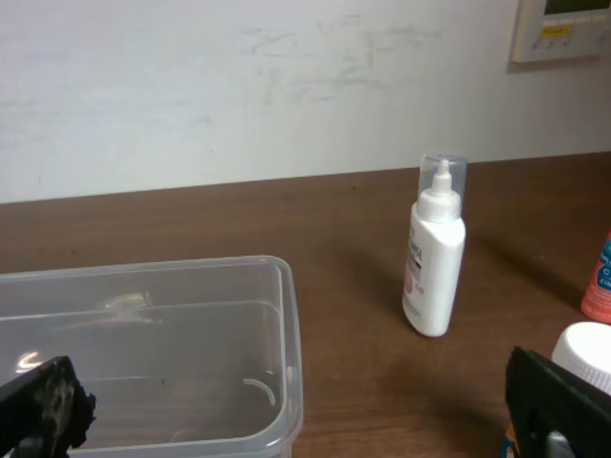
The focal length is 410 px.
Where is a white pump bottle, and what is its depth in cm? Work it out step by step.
Location: (435, 260)
Endpoints: (407, 242), (464, 248)
Size in pixels = √((464 - 407)² + (248 - 242)²) = 57 px
Real size ≈ 3.8 cm
Distance = focal length · real size / size in pixels = 410 · 3.8 / 57 = 27.3 cm
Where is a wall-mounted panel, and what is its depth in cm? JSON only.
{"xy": [565, 29], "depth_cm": 52.5}
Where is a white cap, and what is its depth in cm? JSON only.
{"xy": [601, 360], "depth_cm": 16.3}
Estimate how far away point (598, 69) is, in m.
0.560
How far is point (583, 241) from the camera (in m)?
0.421
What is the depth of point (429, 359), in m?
0.308
